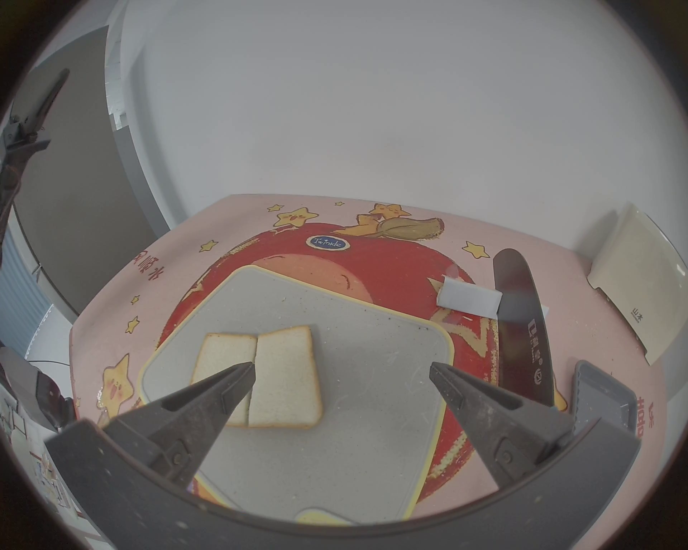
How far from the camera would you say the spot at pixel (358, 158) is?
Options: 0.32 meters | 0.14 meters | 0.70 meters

0.32 meters

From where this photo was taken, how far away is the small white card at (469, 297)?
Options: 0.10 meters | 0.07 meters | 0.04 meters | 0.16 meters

0.16 meters

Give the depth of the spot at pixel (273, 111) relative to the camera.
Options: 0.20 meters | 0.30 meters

0.30 meters

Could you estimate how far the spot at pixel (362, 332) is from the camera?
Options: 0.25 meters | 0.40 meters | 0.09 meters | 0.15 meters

0.15 meters

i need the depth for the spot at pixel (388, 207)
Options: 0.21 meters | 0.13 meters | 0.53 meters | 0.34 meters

0.34 meters

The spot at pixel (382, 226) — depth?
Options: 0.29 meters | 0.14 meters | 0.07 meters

0.29 meters

